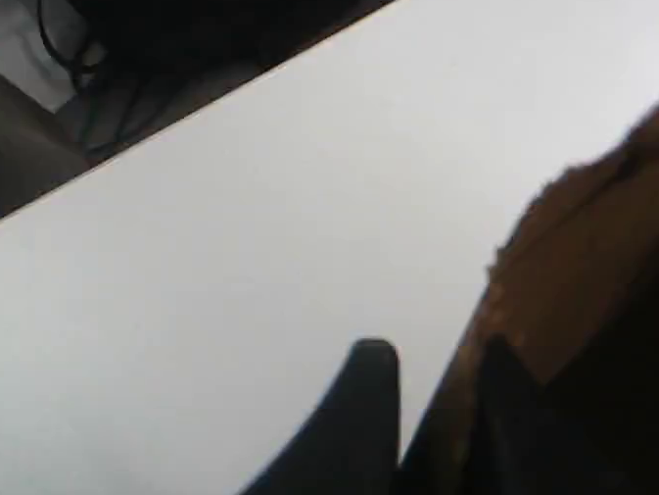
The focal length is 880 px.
Is pixel [239, 4] or is pixel [397, 87] the farther one from the camera?
[A] pixel [239, 4]
[B] pixel [397, 87]
Answer: [A] pixel [239, 4]
How far from pixel [454, 202] is pixel [397, 87]?
[A] 0.119 m
[B] 0.033 m
[C] 0.017 m
[D] 0.063 m
Answer: [D] 0.063 m
Distance of pixel [265, 364] from the lens?
[A] 0.097 m
[B] 0.362 m
[C] 0.188 m
Answer: [B] 0.362 m
Pixel [454, 202] is how far from the camera?
[A] 0.388 m
[B] 0.230 m
[C] 0.137 m
Answer: [A] 0.388 m
distance camera pixel [203, 301]
[A] 1.629 m
[B] 0.994 m
[C] 0.607 m
[D] 0.370 m
Answer: [D] 0.370 m
Looking at this photo, what's the depth of pixel [313, 78]?
[A] 0.224 m
[B] 0.407 m
Answer: [B] 0.407 m
Is pixel [246, 420] out past 0.65 m from the camera?
[A] No
[B] Yes
Answer: [A] No
Could you tell me how far apart pixel [239, 4] and pixel [265, 364] really are?
[A] 1.632 m
[B] 0.850 m
Answer: [B] 0.850 m
